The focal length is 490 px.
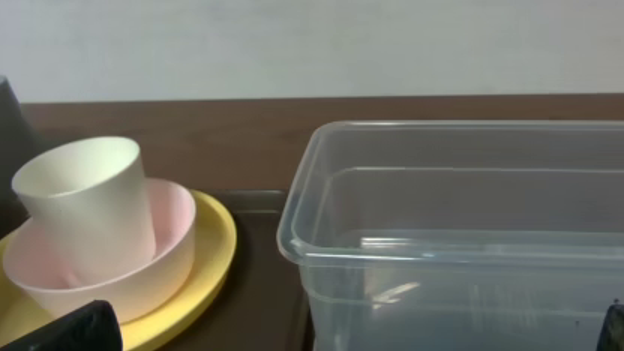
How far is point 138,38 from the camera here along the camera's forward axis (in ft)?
2.001

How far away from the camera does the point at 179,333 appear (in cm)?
31.3

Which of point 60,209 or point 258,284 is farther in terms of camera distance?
point 258,284

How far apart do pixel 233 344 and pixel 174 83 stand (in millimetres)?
418

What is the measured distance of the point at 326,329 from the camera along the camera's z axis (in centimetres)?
28.2

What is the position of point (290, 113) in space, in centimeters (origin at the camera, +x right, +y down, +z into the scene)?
(-2.4, -7.4, 58.0)

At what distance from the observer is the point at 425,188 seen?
0.368m

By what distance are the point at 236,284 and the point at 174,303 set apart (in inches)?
1.68

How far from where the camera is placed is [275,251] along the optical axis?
37.2 centimetres

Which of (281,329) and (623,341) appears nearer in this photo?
(623,341)

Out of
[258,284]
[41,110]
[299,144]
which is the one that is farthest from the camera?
[41,110]

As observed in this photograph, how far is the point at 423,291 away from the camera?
0.254 metres

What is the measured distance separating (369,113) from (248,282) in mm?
281

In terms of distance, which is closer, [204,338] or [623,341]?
[623,341]

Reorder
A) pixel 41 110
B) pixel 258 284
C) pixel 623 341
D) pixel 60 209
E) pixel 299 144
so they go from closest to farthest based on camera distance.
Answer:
pixel 623 341
pixel 60 209
pixel 258 284
pixel 299 144
pixel 41 110

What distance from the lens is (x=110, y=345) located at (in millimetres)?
97

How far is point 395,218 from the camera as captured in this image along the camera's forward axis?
0.388 metres

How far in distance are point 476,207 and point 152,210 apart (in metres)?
0.244

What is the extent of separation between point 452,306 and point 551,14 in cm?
39.1

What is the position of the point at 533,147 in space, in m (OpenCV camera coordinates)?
(0.157, -0.020, 0.333)

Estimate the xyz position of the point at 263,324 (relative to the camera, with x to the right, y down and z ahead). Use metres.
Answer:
(-0.030, 0.094, 0.312)

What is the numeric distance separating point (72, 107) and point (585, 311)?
2.109ft

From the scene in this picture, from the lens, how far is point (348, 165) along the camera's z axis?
14.42 inches
